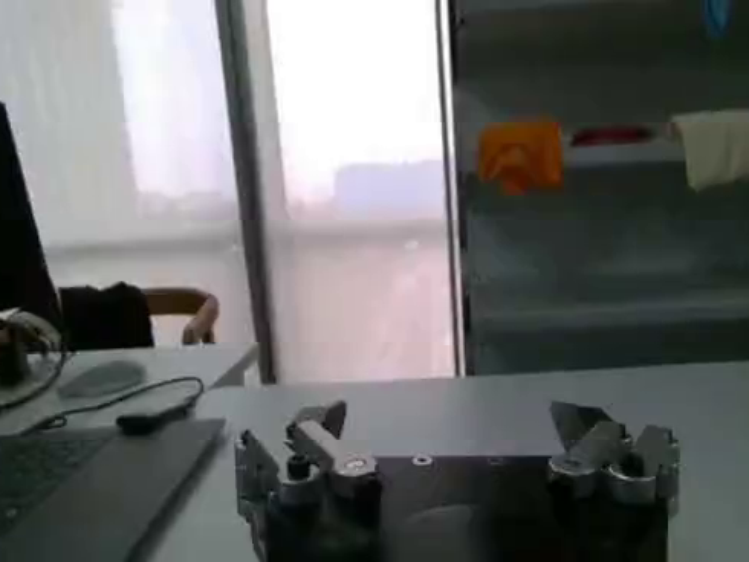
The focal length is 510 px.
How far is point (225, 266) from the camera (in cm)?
180.3
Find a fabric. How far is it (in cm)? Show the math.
Location: (728, 138)
Endpoints: (721, 112), (737, 179)
Size in pixels = √((737 - 721)² + (179 - 112)²) = 69 px
Actual size ≈ 14.8 cm
Depth = focal length × actual size / size in pixels = 510 × 14.8 / 69 = 109.4 cm
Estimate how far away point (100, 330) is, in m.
1.518
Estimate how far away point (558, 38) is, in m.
1.331
